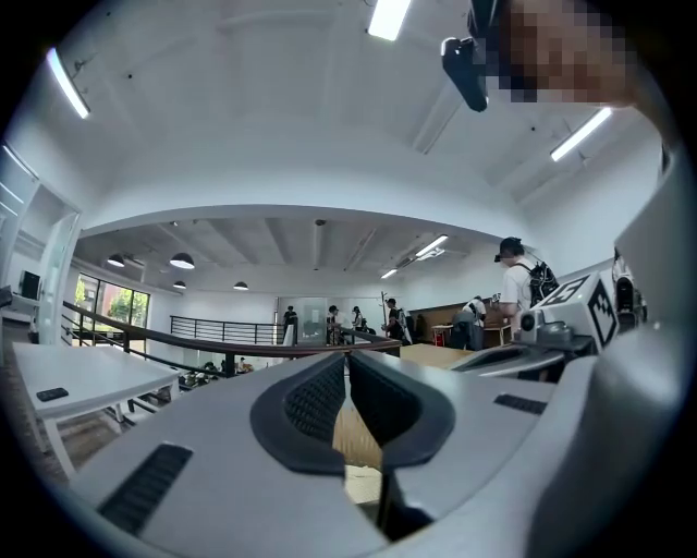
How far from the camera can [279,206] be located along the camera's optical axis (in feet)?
4.291

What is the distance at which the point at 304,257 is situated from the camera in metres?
5.738

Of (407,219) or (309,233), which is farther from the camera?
(309,233)

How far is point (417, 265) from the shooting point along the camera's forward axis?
18.822 ft

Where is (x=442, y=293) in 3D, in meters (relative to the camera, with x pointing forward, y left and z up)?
(4.868, -3.102, -0.562)

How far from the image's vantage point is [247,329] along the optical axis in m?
5.312

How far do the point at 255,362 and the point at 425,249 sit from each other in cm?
694.9

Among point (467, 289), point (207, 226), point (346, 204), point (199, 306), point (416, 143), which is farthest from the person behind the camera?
point (199, 306)

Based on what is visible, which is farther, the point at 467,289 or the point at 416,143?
the point at 467,289

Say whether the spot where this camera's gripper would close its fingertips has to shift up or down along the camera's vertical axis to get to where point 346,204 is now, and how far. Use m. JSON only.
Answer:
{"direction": "up", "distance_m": 0.712}

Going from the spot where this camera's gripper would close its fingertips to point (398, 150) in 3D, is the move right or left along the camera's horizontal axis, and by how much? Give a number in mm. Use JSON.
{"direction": "right", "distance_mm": 657}

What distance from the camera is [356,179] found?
1537 mm

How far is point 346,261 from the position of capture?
19.737ft

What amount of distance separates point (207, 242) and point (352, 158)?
506.7 cm

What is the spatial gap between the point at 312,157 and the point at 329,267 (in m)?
4.818

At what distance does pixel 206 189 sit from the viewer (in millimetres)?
1203

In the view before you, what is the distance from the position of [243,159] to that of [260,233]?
3.102m

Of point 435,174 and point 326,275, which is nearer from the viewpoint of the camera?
point 435,174

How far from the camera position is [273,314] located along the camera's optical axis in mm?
5517

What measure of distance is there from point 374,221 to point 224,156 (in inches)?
72.24

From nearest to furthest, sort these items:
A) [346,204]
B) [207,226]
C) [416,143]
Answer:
[346,204] → [416,143] → [207,226]

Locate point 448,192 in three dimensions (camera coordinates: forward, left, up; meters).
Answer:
(1.788, -1.305, 1.084)

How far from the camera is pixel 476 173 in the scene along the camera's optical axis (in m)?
2.116

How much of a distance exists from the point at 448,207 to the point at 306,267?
519.2cm

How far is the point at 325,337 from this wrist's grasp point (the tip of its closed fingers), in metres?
6.208

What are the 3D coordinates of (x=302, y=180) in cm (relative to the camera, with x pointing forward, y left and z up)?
(141.5, 42.6, 91.9)

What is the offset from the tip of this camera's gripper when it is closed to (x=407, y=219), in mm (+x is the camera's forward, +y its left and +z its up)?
(1460, -614, 633)
